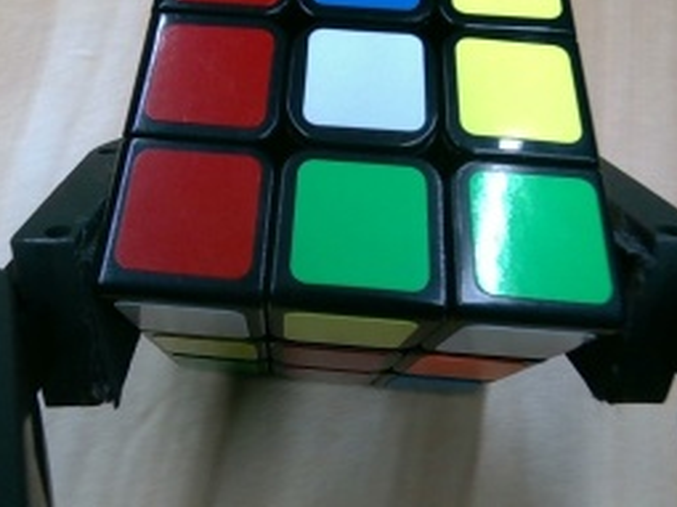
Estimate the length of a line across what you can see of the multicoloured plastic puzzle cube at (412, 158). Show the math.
Actual size ≈ 5.7 cm
Opposite edges: (126, 140), (597, 170)
Apparent size = √((597 - 126)² + (170 - 140)²) = 472 px
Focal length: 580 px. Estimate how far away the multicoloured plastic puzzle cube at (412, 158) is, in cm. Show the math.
Distance = focal length × actual size / apparent size = 580 × 5.7 / 472 = 7.0 cm
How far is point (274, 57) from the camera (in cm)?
7.5
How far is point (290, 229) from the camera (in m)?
0.065
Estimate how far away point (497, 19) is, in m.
0.078
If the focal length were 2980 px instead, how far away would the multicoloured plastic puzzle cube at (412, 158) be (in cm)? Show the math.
Distance = focal length × actual size / apparent size = 2980 × 5.7 / 472 = 36.0 cm
